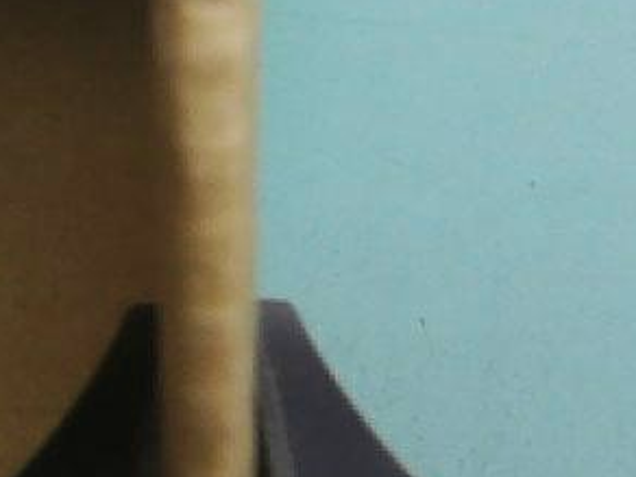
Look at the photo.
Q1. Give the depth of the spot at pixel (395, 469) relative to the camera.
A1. 3 inches

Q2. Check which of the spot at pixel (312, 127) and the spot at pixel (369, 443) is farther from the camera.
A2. The spot at pixel (312, 127)

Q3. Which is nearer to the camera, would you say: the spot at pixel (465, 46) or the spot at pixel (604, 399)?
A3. The spot at pixel (604, 399)

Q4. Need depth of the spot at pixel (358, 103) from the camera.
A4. 21 inches

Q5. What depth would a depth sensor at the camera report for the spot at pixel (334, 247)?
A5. 20 inches

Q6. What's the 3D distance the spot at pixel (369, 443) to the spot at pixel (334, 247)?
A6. 16 inches

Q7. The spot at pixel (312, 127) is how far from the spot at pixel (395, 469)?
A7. 17 inches

